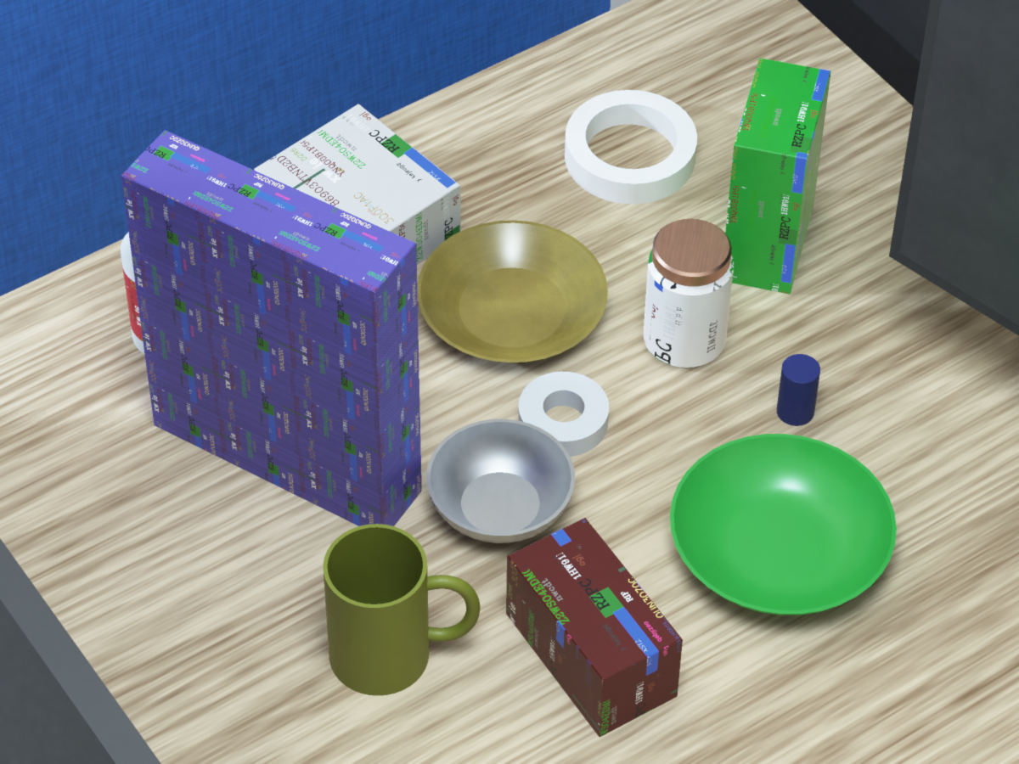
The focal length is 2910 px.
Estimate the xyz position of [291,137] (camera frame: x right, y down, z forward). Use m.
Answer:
(-0.204, -0.229, 2.724)

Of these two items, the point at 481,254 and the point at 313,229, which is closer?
the point at 313,229

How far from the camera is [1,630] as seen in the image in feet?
5.421

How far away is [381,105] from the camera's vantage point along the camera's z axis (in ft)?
9.091

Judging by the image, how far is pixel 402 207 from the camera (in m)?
2.300

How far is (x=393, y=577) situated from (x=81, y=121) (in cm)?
65.8

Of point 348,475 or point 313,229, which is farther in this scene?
point 348,475

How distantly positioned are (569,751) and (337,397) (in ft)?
0.981

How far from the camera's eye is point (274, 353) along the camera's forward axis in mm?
2072

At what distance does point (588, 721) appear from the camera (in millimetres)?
2060

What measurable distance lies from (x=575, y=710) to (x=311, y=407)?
28.8 centimetres

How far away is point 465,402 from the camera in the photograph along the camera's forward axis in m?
2.251

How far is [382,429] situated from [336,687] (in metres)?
0.187

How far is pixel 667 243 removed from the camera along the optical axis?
7.254ft

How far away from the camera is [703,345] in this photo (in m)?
2.252

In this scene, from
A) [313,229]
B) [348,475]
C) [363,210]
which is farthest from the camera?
[363,210]

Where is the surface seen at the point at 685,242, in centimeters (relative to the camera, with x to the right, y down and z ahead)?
(13.4, -10.6, 221.2)

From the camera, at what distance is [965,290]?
2153mm

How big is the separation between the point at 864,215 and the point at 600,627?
0.523 meters

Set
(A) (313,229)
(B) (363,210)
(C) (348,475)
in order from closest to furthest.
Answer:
(A) (313,229), (C) (348,475), (B) (363,210)

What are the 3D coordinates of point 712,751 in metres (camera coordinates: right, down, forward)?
(0.143, 0.260, 2.048)

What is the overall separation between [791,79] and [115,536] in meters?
0.628

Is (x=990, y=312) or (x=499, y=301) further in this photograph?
(x=499, y=301)
